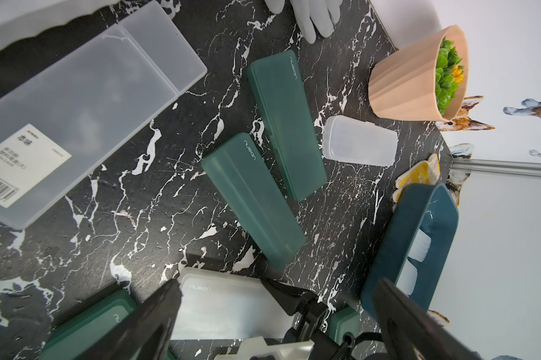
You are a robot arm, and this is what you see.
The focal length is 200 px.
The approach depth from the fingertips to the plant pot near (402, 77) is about 30.4 cm.
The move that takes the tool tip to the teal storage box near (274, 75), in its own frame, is 0.6 cm to the left, 7.9 cm up and 22.6 cm forward.
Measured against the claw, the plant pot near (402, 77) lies right.
